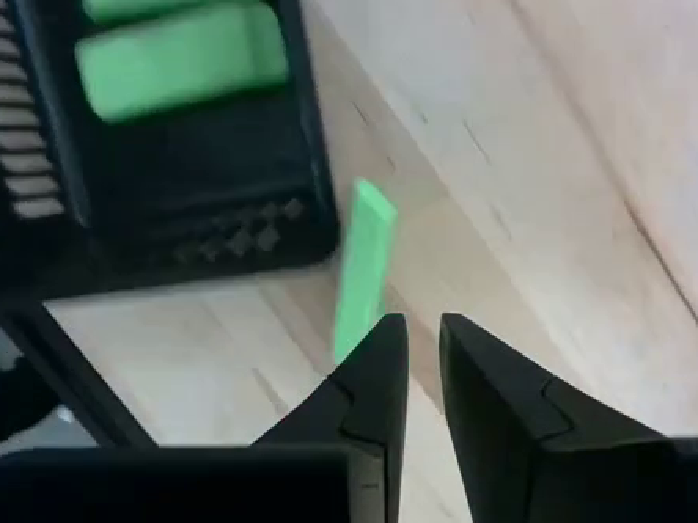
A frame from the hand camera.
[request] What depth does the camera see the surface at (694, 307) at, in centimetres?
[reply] ~14.4 centimetres
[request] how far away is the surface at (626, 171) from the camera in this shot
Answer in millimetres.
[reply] ~140 millimetres
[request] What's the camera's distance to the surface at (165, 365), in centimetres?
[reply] ~18.7 centimetres
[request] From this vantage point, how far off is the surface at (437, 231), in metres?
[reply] ~0.156 metres
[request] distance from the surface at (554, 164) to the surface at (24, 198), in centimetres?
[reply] ~15.9 centimetres
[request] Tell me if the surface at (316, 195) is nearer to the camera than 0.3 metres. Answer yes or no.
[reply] yes
